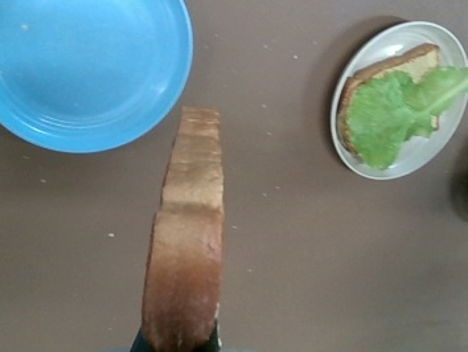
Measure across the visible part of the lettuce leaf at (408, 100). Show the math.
True size ≈ 15.0 cm
Opposite edges: (351, 143), (455, 66)
Size in the image = √((455 − 351)² + (143 − 66)²) = 129 px
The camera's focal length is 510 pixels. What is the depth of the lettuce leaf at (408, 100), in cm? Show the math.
Depth = focal length × true size ÷ size in the image = 510 × 15.0 ÷ 129 = 59.3 cm
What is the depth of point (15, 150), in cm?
48.6
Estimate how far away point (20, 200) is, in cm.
50.6
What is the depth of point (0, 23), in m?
0.433
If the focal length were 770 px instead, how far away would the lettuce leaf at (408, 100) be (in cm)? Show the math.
Depth = focal length × true size ÷ size in the image = 770 × 15.0 ÷ 129 = 89.5 cm
